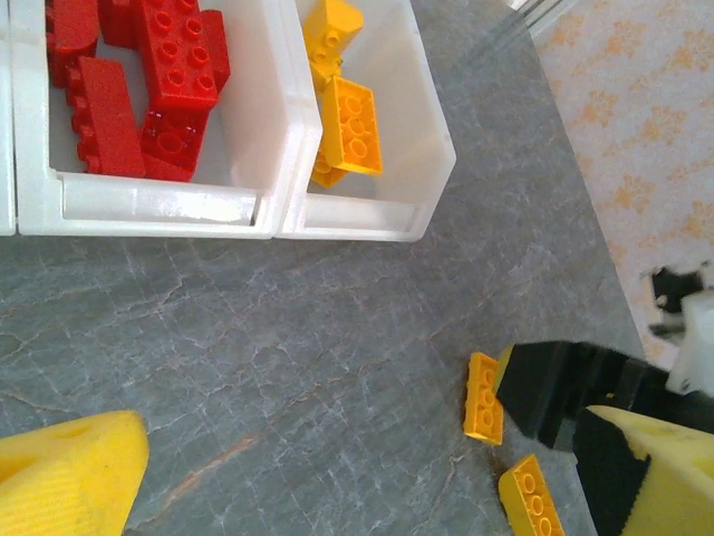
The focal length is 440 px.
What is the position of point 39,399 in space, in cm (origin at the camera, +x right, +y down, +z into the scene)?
(-13.8, 5.7, 19.2)

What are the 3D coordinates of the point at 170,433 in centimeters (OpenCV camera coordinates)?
(-9.1, 8.2, 21.8)

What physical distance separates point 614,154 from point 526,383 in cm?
51.1

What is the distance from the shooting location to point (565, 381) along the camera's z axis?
9.59 inches

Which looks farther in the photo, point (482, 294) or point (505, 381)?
point (482, 294)

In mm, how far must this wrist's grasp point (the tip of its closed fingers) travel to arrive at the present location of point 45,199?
165

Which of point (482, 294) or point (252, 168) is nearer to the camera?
point (252, 168)

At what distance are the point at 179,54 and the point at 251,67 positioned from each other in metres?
0.039

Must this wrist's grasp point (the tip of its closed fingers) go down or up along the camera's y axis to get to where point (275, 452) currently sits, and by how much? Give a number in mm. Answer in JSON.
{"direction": "down", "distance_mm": 68}

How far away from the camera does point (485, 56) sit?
0.557m

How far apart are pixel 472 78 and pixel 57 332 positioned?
19.41 inches

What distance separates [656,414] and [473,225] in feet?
0.763

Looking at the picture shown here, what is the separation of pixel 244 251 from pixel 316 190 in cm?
7.7

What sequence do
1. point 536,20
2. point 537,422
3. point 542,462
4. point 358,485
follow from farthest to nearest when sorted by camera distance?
point 536,20, point 542,462, point 358,485, point 537,422

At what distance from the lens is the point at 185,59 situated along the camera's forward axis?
0.765ft

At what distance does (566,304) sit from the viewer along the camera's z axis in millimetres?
476

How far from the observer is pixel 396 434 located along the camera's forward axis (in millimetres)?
295

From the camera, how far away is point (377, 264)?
13.14 inches

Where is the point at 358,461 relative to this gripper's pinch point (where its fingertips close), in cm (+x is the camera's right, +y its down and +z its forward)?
(0.3, 8.5, 17.9)

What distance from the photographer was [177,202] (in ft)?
0.696

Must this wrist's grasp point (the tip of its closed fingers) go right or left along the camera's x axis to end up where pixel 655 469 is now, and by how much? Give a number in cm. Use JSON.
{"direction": "right", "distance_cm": 4.6}

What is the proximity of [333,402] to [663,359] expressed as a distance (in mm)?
503

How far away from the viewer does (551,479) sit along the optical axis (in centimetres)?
37.1

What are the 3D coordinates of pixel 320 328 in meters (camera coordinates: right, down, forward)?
(-0.020, 0.039, 0.287)

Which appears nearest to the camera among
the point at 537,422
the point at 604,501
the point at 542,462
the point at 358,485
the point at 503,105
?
the point at 604,501

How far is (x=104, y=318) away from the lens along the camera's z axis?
0.217 meters
